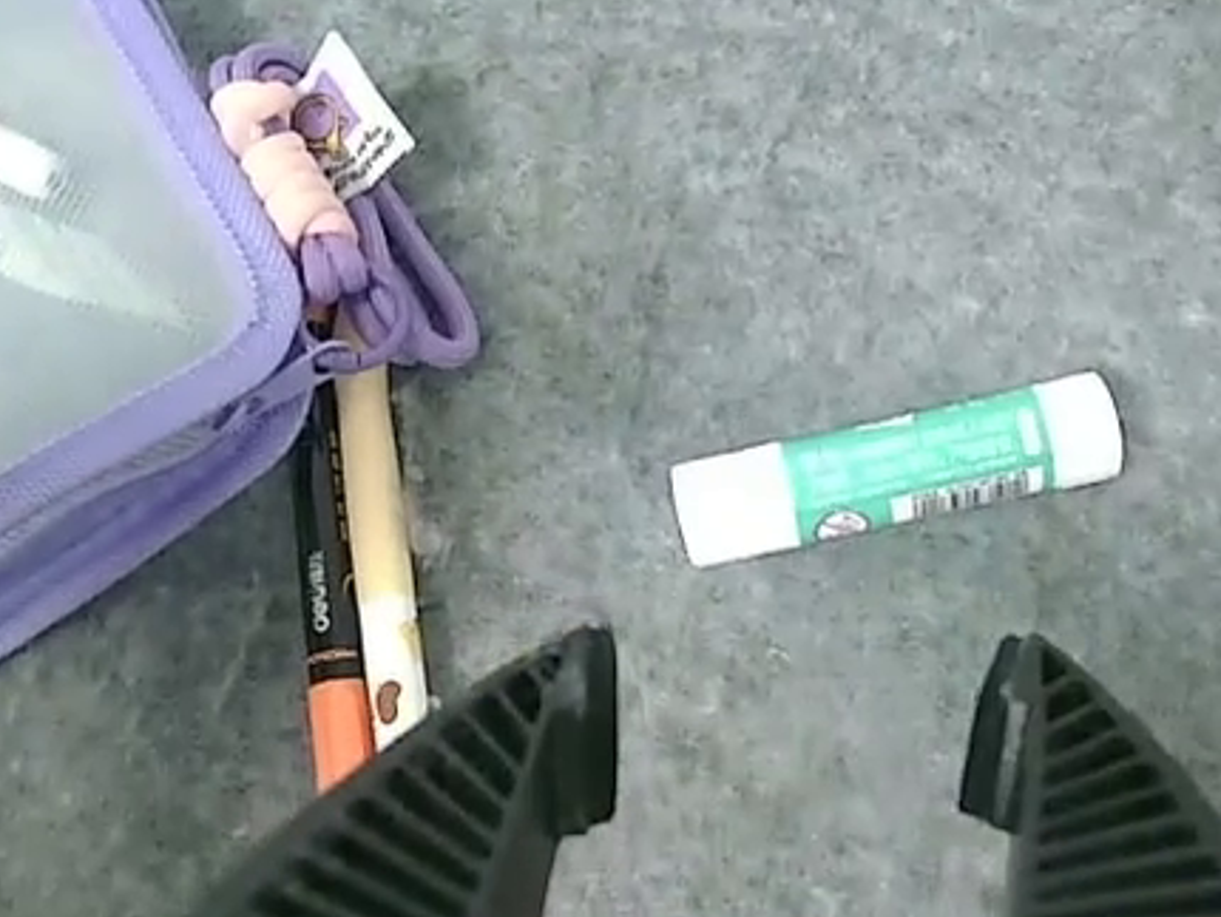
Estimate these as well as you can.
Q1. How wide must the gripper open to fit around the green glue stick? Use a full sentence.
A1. The estimated width of the green glue stick is 2.0 centimetres.

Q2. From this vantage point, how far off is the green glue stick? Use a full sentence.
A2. The green glue stick sits 23.5 centimetres from the camera.

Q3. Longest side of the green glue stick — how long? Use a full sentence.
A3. Measured end to end, the green glue stick is approximately 8.4 centimetres.

